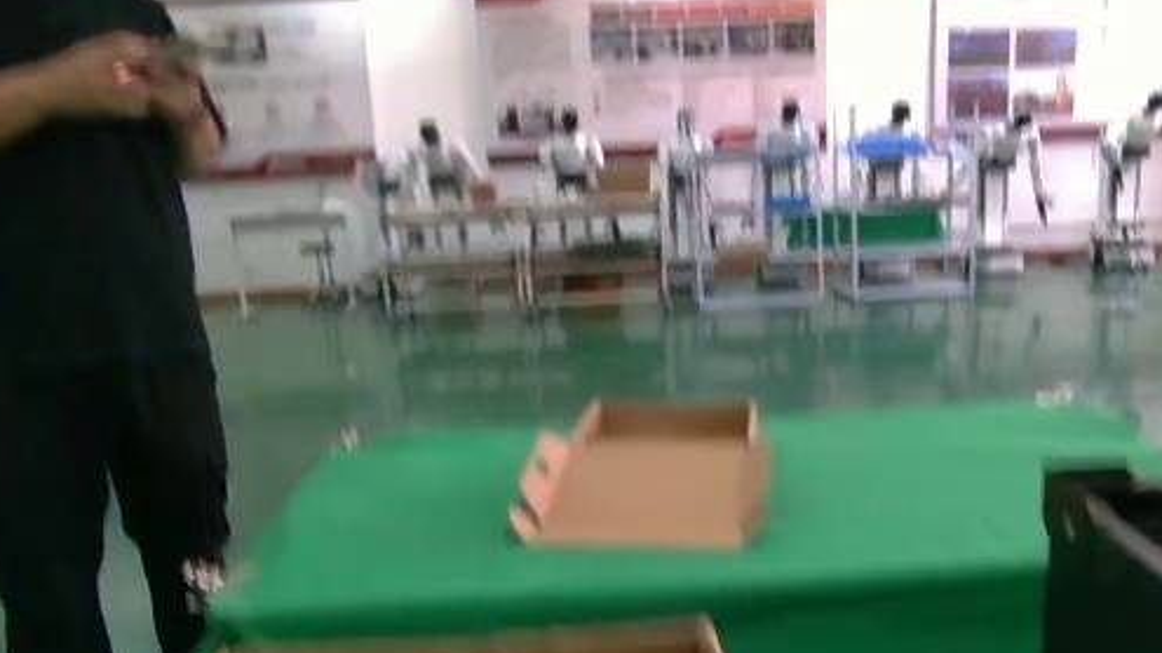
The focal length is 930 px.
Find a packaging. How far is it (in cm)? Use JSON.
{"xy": [646, 478], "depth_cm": 113.8}
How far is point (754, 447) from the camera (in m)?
1.140
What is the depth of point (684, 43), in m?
6.911
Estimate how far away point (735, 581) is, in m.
0.909
